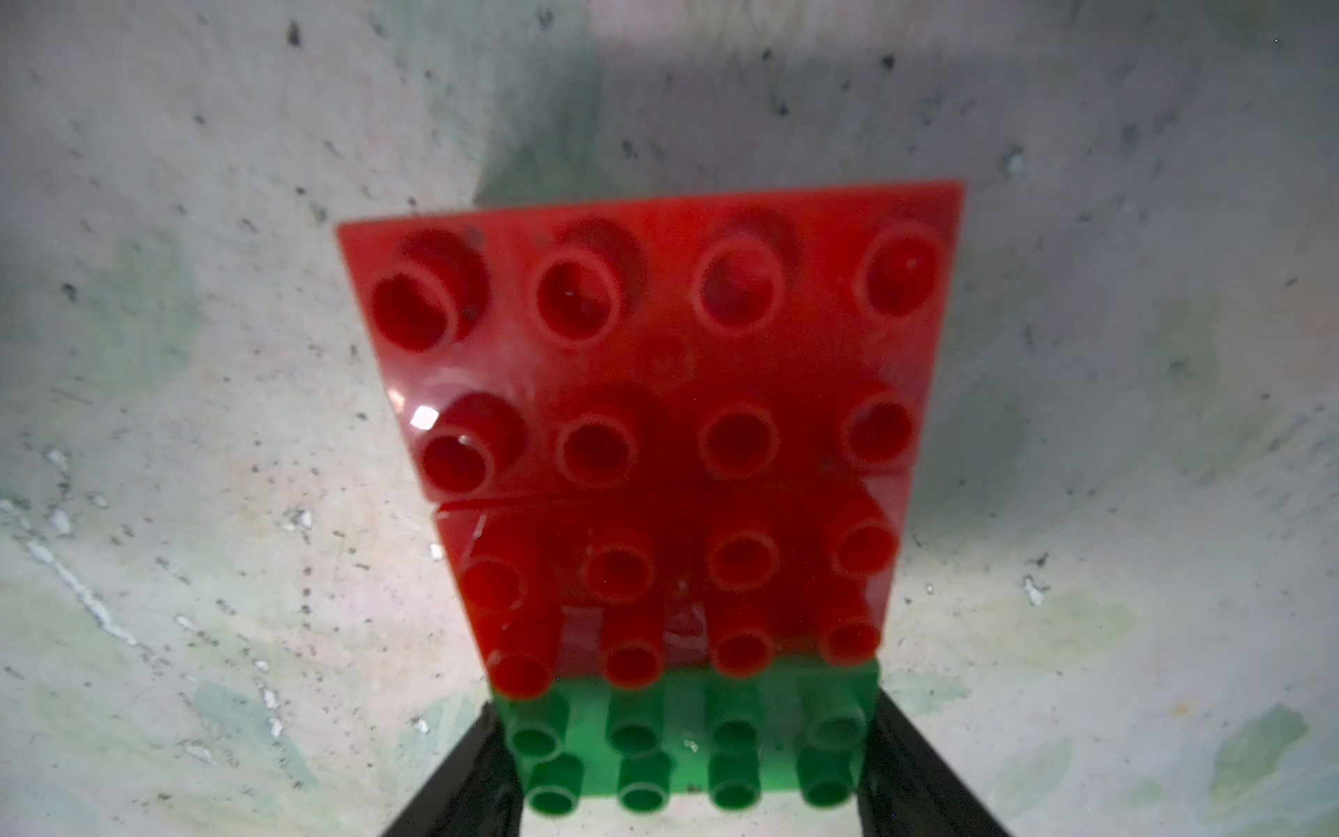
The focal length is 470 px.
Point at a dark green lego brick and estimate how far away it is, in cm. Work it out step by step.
Location: (713, 734)
Opposite edges: (508, 743), (866, 730)
Size in the image = √((866 - 508)² + (743 - 730)²) = 358 px
Real size ≈ 5.5 cm
Depth = focal length · real size / size in the image = 470 · 5.5 / 358 = 7.2 cm
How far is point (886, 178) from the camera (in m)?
0.074
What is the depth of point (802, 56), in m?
0.067
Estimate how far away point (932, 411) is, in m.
0.092
